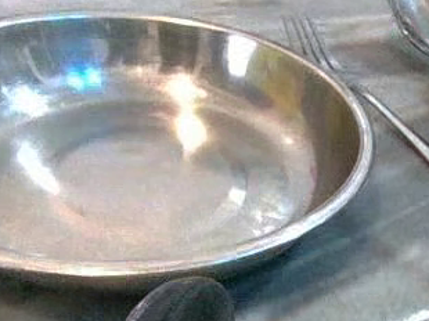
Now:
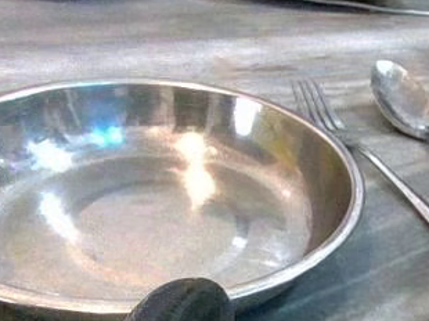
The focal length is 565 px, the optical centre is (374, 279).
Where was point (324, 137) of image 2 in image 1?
[326, 78]
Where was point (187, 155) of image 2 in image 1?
[176, 98]
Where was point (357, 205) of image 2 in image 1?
[366, 153]
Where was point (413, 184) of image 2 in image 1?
[419, 129]
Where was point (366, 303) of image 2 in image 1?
[377, 258]
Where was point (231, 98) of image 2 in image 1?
[223, 35]
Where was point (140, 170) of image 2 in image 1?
[125, 116]
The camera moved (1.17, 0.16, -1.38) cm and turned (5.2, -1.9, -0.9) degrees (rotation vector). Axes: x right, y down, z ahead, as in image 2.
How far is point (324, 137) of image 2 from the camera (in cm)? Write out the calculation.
Match in image 1: (326, 78)
Lens distortion: small
Corrected for the turn = (326, 78) rotated by (-5.2, 1.9, 0.9) degrees = (349, 134)
Parallax in x = 349 - 324 = 25 px
Pixels from centre = 349 - 374 = -25 px
Depth = (focal length * move right - pixels from centre * move ahead) / parallax = (565 * 1.17 - (-25) * (-1.38)) / 25 = (661.05 - 34.5) / 25 = 626.55 / 25 = 25.1 cm
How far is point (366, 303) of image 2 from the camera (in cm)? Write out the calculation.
Match in image 1: (377, 258)
Lens distortion: small
Corrected for the turn = (377, 258) rotated by (-5.2, 1.9, 0.9) degrees = (396, 310)
Parallax in x = 396 - 366 = 30 px
Pixels from centre = 396 - 374 = 22 px
Depth = (focal length * move right - pixels from centre * move ahead) / parallax = (565 * 1.17 - 22 * (-1.38)) / 30 = (661.05 - (-30.36)) / 30 = 691.41 / 30 = 23.0 cm
